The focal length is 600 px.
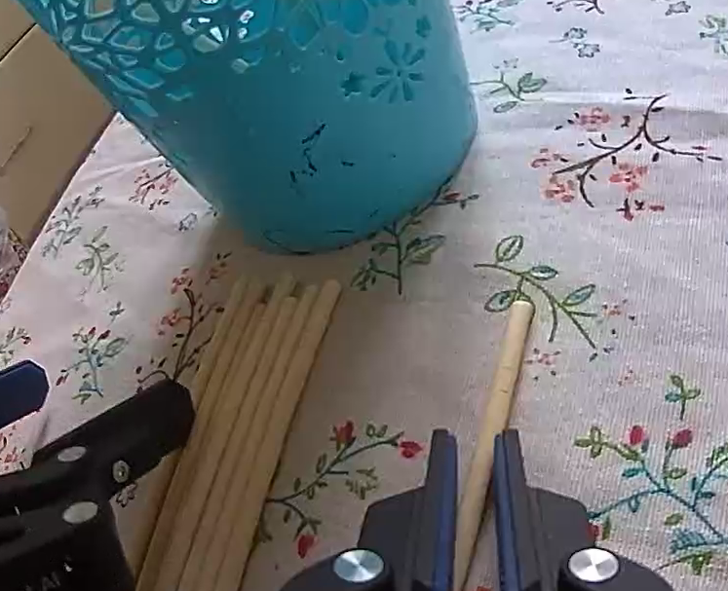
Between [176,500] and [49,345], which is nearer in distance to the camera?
[176,500]

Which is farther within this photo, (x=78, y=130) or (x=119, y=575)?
(x=78, y=130)

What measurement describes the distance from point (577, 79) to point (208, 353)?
6.05 inches

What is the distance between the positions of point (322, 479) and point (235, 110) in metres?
0.094

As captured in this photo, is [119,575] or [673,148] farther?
[673,148]

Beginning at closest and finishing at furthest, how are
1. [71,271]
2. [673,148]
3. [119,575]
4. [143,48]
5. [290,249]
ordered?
[119,575] < [143,48] < [673,148] < [290,249] < [71,271]

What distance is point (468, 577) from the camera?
0.370 feet

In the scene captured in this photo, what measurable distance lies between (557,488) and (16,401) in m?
0.186

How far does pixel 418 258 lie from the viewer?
172 millimetres

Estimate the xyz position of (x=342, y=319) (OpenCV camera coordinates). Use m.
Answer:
(-0.006, 0.007, 0.171)

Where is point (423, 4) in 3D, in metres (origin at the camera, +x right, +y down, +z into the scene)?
(0.013, -0.079, 0.149)

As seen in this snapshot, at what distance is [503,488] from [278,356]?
87 millimetres

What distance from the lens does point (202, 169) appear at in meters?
0.168

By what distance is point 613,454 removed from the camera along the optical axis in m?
0.114

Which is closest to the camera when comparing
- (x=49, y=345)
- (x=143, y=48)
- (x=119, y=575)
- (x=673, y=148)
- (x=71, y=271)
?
(x=119, y=575)

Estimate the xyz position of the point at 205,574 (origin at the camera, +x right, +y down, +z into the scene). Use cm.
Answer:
(-4.3, 7.0, 13.8)

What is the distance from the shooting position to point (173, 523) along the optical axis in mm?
152

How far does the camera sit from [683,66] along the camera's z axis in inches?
6.81

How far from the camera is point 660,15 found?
7.67 inches

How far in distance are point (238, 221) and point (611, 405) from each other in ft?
0.422

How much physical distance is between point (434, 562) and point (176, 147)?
0.131 m

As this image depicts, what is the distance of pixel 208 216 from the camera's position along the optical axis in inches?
9.21

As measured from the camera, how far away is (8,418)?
7.40 inches
